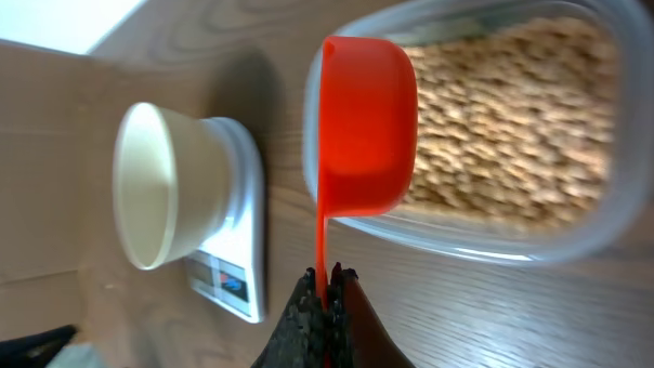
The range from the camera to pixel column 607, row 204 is 0.126 m.
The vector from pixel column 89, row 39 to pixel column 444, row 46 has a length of 0.926 m.
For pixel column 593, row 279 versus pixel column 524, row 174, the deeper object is pixel column 593, row 279.
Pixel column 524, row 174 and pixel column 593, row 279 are 0.076 m apart.
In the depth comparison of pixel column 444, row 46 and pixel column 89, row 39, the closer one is pixel column 444, row 46.
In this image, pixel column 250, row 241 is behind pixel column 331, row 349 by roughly 0.293 m.
